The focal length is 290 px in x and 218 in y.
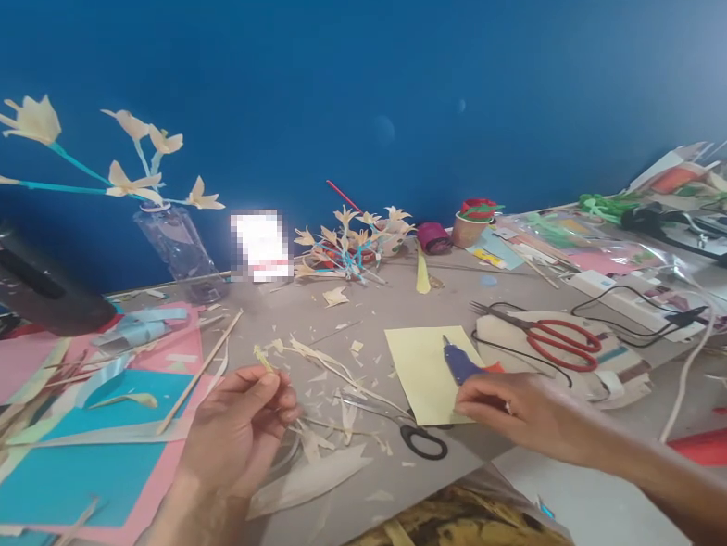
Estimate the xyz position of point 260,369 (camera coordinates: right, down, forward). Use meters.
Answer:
(-0.097, 0.121, 0.267)

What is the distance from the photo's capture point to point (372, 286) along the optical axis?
541 mm

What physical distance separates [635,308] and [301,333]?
56.6 cm

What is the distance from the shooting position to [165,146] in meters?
0.26

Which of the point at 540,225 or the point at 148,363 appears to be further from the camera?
the point at 540,225

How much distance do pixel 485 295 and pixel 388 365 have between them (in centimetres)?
26.4

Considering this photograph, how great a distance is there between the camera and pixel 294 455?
0.977ft

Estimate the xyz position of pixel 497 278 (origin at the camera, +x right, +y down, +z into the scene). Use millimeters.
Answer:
(262, 16, 591)

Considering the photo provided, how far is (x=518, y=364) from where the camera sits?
1.332 feet

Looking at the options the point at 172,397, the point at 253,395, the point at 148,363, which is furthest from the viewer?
the point at 148,363

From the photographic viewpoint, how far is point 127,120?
0.28m

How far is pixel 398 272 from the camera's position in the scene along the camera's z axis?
1.927ft

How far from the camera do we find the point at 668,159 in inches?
33.61

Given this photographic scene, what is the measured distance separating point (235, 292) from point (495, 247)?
1.877 feet

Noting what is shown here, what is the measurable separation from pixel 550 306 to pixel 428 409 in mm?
349

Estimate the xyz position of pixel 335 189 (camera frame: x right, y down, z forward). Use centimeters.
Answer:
(-4.8, -18.5, 49.4)

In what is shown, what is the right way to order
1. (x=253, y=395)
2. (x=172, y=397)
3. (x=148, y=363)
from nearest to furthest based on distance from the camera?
1. (x=253, y=395)
2. (x=172, y=397)
3. (x=148, y=363)

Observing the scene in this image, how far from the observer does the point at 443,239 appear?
62.2cm

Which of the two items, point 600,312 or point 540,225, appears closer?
point 600,312

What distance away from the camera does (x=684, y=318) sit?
473 mm

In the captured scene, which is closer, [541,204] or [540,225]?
[540,225]

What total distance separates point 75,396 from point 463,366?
474 mm

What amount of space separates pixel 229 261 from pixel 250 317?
0.406 feet
